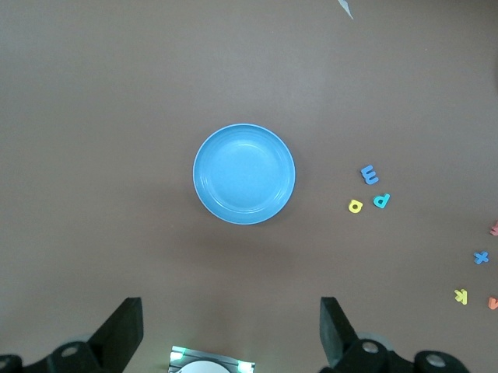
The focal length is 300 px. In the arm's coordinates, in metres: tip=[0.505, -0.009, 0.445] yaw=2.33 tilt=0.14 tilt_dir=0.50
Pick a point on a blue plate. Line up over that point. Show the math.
Blue plate: pixel (244, 174)
Where the gripper would land: (254, 170)
Error right in the image: about -0.019 m
Error up in the image: about -0.007 m
Image right, in the arm's axes = (cos(yaw), sin(yaw)) = (cos(2.33), sin(2.33)) = (-0.688, 0.725)
Image up, in the arm's axes = (-sin(yaw), cos(yaw)) = (-0.725, -0.688)
Move = error right * image right + error up * image up = -0.019 * (-0.688, 0.725) + (-0.007) * (-0.725, -0.688) = (0.018, -0.009) m
New position = tip + move = (0.505, -0.009) + (0.018, -0.009) = (0.523, -0.018) m
Length of the move = sqrt(0.018^2 + (-0.009)^2) = 0.02012 m
Already lined up (within 0.02 m)? 0.02012 >= 0.02, so no
